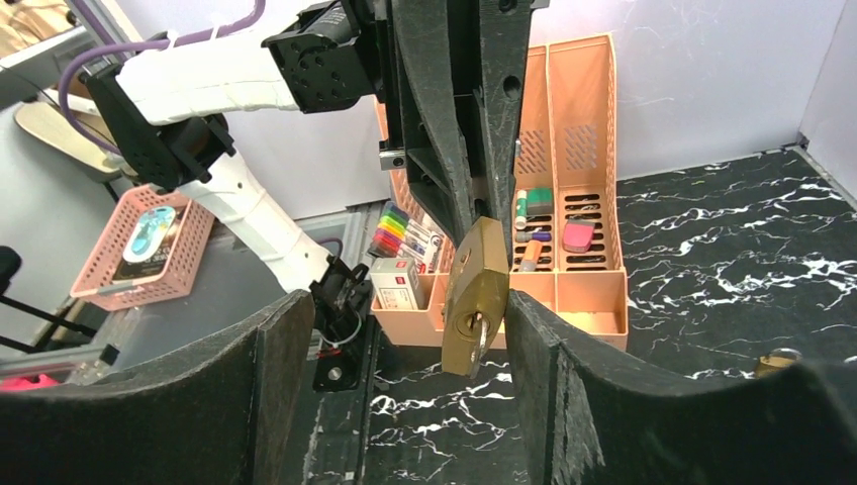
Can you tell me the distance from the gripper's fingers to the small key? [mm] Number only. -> 29
